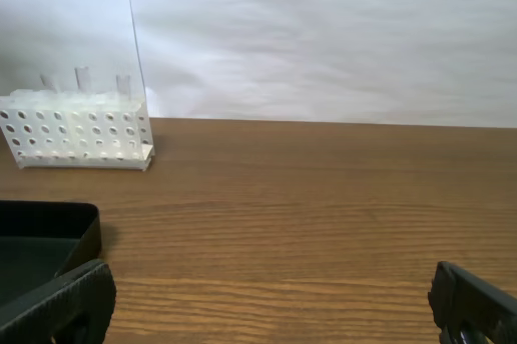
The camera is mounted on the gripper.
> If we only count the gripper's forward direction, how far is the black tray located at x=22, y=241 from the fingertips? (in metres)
0.156 metres more.
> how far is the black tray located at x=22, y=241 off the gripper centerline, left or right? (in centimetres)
Approximately 26.5 centimetres to the left.
